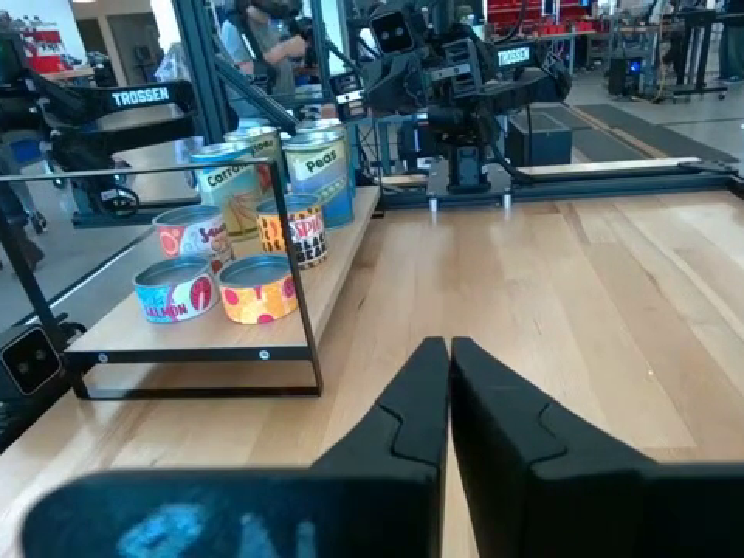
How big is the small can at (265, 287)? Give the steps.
Physical size ≈ 5.7 cm
Endpoints: (222, 298), (292, 281)
Size in the image = √((292 - 222)² + (298 - 281)²) = 72 px
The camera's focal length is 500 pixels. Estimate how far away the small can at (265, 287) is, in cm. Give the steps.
Depth = focal length · physical size / size in the image = 500 · 5.7 / 72 = 39.6 cm
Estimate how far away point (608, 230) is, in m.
0.62
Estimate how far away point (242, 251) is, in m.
0.55
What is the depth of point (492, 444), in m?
0.08
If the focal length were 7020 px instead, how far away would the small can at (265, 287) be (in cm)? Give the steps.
Depth = focal length · physical size / size in the image = 7020 · 5.7 / 72 = 555.8 cm
